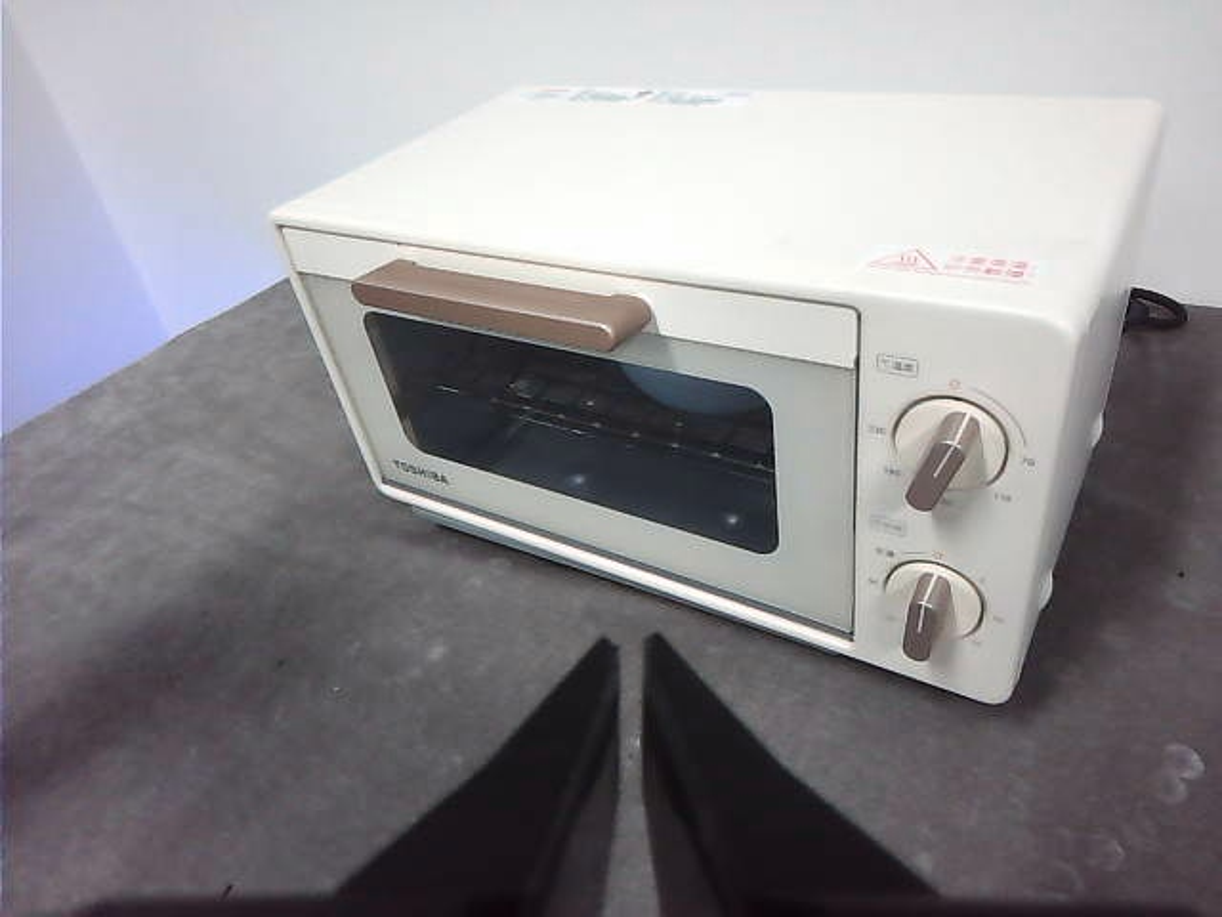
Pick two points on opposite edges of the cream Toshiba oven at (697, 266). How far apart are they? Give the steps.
Actual span ≈ 26.7 cm
Edge pixels: (636, 585), (732, 91)
Span in the image = sqrt((732 - 636)^2 + (585 - 91)^2) = 503 px
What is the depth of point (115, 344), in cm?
119.9
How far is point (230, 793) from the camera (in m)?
0.40
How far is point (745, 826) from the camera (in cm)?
7.4
